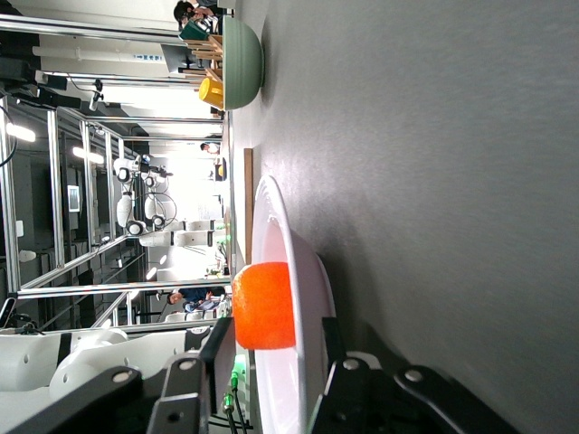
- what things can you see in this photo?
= there's an orange object in a pale pink dish, a green bowl, something yellow, a grey surface, and some white robot arms and people in the background.
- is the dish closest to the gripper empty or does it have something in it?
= it has something in it
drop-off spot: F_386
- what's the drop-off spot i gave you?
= the drop-off spot is F_386.
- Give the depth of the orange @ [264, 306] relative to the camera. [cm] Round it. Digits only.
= 19
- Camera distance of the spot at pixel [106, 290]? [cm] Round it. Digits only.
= 204
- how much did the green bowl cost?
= can't tell from the photo
